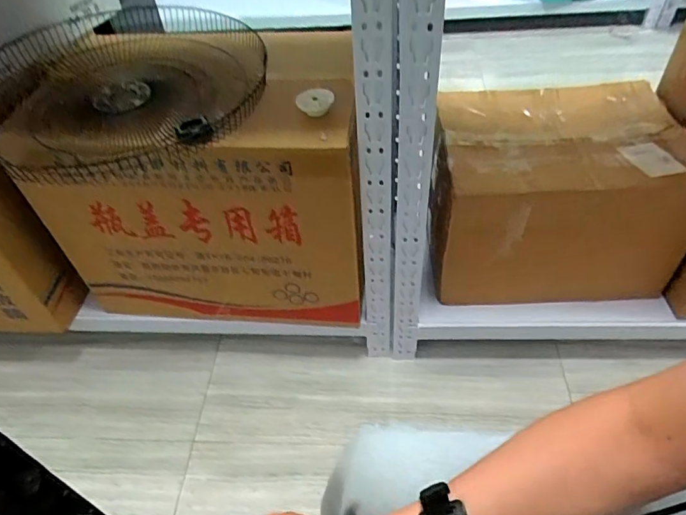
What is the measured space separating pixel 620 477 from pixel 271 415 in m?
0.850

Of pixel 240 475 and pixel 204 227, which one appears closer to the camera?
pixel 204 227

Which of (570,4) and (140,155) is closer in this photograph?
(140,155)

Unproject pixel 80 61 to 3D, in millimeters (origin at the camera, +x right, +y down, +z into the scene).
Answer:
(-565, -421, 1078)

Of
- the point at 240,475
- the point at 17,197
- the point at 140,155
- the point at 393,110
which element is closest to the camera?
the point at 393,110

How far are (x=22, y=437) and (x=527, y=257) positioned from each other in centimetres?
116.3

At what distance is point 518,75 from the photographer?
212.2 centimetres

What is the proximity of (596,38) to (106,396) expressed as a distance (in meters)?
2.320

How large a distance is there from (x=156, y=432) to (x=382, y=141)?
81.4 cm

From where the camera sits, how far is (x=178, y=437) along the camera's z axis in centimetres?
108.3

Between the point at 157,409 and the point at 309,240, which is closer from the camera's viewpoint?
the point at 309,240

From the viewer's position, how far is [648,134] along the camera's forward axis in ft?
3.087

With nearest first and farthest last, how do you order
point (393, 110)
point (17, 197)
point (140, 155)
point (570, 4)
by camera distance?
point (393, 110) < point (140, 155) < point (17, 197) < point (570, 4)

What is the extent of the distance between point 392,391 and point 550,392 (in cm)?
34.5

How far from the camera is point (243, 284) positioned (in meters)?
1.020

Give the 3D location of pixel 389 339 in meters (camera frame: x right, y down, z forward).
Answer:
(0.105, 0.184, 1.112)

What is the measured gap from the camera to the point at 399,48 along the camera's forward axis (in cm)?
64.0

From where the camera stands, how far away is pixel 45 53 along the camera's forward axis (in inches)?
41.86

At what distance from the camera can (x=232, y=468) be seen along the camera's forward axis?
1023 mm

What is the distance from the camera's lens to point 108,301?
1123mm

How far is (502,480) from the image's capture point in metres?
0.360

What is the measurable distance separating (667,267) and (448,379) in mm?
494

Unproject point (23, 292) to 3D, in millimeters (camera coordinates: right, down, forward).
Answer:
(-667, 74, 1042)
